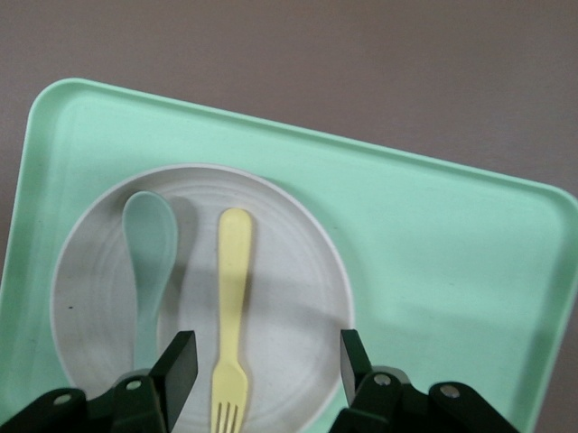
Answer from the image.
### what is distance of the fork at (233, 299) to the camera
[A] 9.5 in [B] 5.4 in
A

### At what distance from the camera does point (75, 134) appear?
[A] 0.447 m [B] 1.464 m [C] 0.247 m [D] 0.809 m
C

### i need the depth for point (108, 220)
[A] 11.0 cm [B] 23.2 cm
B

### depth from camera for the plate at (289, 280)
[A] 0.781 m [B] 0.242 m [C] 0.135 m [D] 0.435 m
B

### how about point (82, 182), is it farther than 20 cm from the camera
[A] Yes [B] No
A

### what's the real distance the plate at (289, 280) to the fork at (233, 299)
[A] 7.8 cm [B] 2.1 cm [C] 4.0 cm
C

